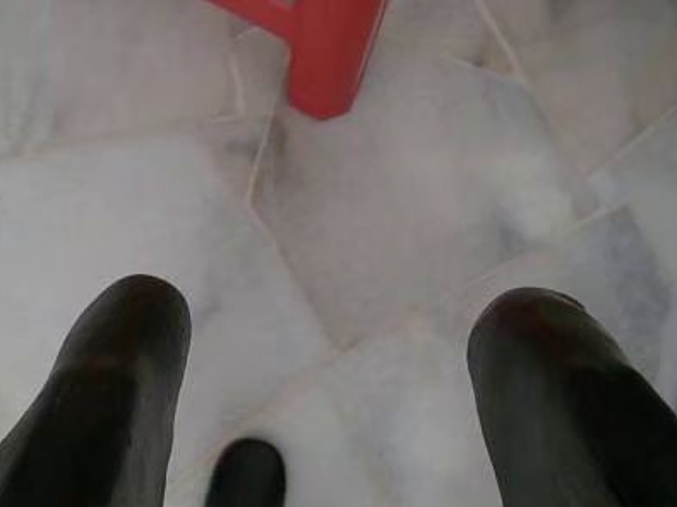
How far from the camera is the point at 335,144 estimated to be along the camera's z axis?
70.0cm

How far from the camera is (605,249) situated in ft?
2.42

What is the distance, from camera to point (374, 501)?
25.58 inches

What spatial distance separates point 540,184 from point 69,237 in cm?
47.1

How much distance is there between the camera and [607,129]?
761mm

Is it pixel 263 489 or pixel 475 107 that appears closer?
pixel 263 489

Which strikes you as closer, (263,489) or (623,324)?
(263,489)

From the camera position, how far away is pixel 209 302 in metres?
0.65

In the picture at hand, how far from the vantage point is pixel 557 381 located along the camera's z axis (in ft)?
0.26

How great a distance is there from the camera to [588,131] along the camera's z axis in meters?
0.76

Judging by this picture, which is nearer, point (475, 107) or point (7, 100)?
point (7, 100)

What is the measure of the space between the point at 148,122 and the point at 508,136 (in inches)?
14.27

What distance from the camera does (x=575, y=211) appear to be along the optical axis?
0.74 meters

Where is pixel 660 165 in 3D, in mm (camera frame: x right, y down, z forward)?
(335, -91, 765)

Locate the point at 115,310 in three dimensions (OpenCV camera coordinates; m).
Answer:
(-0.029, 0.008, 0.089)

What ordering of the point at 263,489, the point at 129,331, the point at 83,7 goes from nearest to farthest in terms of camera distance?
the point at 129,331 → the point at 263,489 → the point at 83,7

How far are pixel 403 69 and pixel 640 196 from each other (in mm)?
279

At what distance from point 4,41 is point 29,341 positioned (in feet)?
0.95

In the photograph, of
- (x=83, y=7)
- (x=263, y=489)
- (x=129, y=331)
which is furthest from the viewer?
(x=83, y=7)

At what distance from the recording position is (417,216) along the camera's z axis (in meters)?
0.70

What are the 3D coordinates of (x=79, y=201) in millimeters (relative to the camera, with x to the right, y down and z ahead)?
(-245, -49, 642)

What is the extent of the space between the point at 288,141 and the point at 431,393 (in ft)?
0.93

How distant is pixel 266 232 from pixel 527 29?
1.153ft
